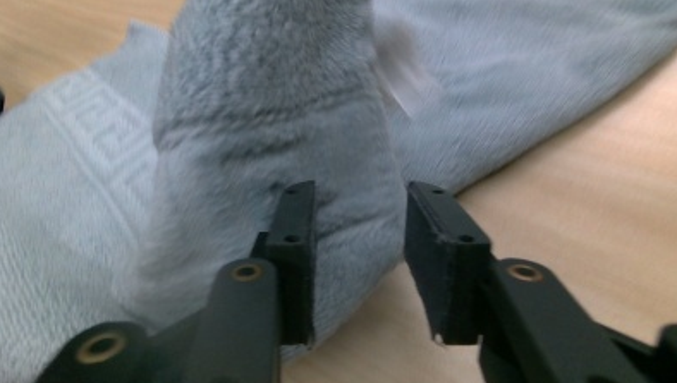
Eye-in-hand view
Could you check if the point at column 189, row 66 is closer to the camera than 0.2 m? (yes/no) yes
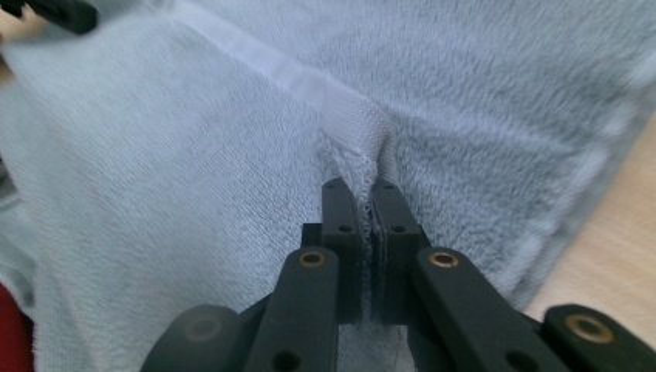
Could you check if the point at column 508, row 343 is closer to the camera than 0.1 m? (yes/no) yes
